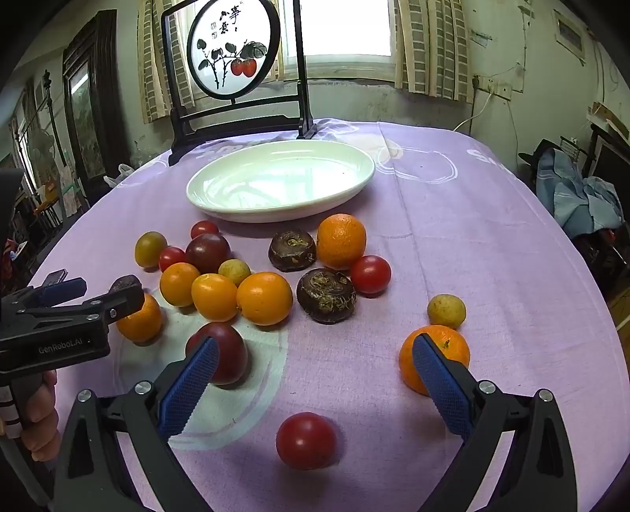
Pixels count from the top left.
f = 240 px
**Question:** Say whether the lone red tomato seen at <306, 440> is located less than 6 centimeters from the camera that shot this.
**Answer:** no

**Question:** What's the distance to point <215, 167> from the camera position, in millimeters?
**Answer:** 345 millimeters

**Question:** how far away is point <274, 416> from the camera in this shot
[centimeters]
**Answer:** 12.4 centimeters

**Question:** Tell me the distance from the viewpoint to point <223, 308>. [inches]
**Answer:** 6.3 inches

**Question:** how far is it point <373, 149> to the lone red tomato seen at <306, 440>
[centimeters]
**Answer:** 43.7 centimeters

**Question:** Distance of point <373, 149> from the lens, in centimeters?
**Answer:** 39.5 centimeters

